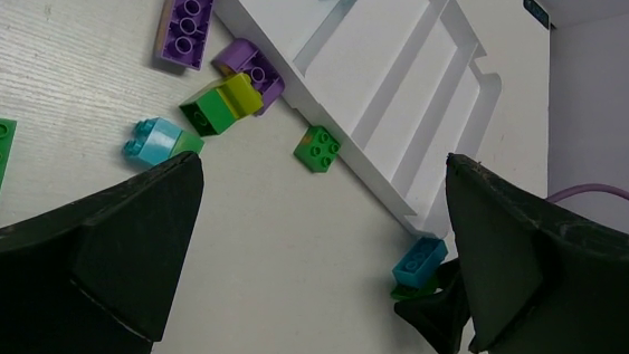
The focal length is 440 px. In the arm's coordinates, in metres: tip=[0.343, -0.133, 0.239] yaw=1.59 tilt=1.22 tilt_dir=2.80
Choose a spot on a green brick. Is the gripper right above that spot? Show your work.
Green brick: pixel (317, 149)
Where the gripper would land: (111, 180)
Offset right in the image ≈ 0.170 m
Offset up in the image ≈ 0.034 m
Image right, in the arm's axes = (cos(yaw), sin(yaw)) = (cos(1.59), sin(1.59)) = (-0.019, 1.000)
Image up, in the arm's axes = (-sin(yaw), cos(yaw)) = (-1.000, -0.019)
Move = offset right · image right + offset up · image up = 0.170 · (-0.019, 1.000) + 0.034 · (-1.000, -0.019) = (-0.037, 0.169) m
Target = tip + move = (0.343, -0.133) + (-0.037, 0.169) = (0.306, 0.036) m
Distance to move = √((-0.037)² + 0.169²) = 0.173 m
Lined up (within 0.02 m)? 0.173 ≥ 0.02, so no
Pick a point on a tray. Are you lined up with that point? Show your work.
Tray: pixel (374, 61)
Where the gripper would land: (111, 180)
Offset right in the image ≈ 0.260 m
Offset up in the image ≈ 0.140 m
Image right, in the arm's axes = (cos(yaw), sin(yaw)) = (cos(1.59), sin(1.59)) = (-0.019, 1.000)
Image up, in the arm's axes = (-sin(yaw), cos(yaw)) = (-1.000, -0.019)
Move = offset right · image right + offset up · image up = 0.260 · (-0.019, 1.000) + 0.140 · (-1.000, -0.019) = (-0.145, 0.257) m
Target = tip + move = (0.343, -0.133) + (-0.145, 0.257) = (0.198, 0.124) m
Distance to move = √((-0.145)² + 0.257²) = 0.295 m
Lined up (within 0.02 m)? 0.295 ≥ 0.02, so no
